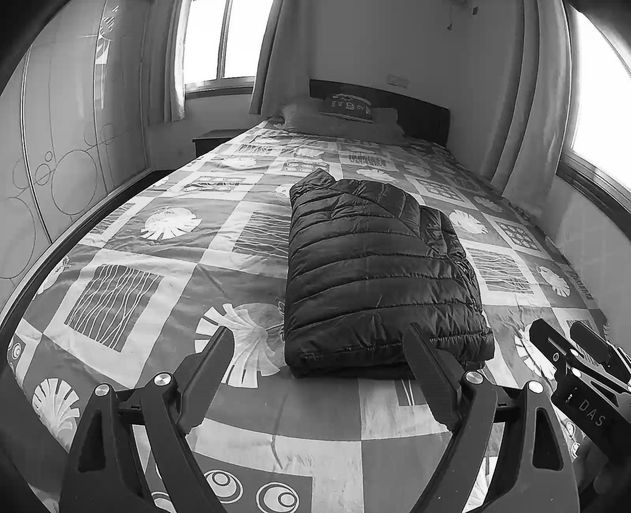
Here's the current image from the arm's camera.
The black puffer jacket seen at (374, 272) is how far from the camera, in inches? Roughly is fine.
10 inches
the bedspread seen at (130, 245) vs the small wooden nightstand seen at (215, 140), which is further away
The small wooden nightstand
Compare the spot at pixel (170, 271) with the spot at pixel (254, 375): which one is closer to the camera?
The spot at pixel (254, 375)
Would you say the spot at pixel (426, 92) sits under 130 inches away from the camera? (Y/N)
Y
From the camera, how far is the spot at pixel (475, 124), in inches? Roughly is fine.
45 inches
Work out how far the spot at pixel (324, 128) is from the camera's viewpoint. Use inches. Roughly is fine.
51 inches
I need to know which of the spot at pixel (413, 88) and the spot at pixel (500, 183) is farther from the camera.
The spot at pixel (413, 88)
